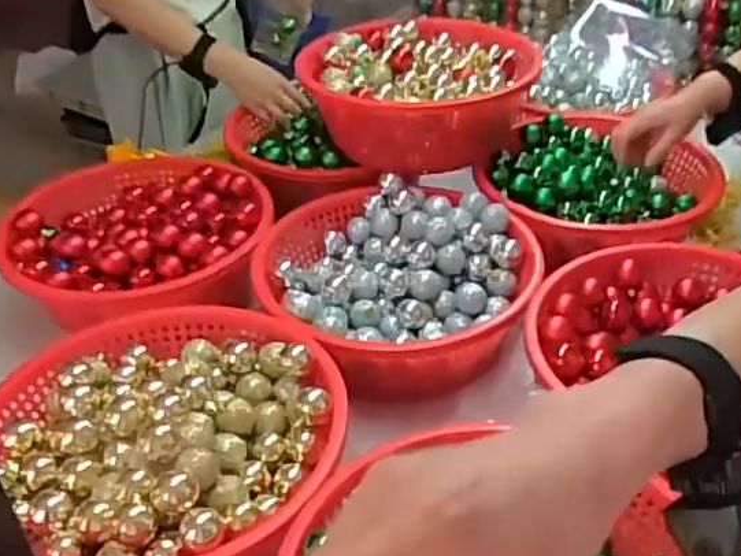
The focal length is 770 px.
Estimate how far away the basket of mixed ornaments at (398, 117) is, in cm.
120.4
